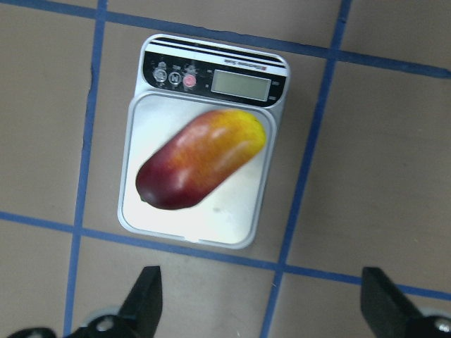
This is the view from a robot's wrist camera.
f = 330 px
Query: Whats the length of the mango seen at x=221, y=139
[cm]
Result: 12.5
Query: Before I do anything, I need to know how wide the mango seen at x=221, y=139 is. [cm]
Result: 6.0
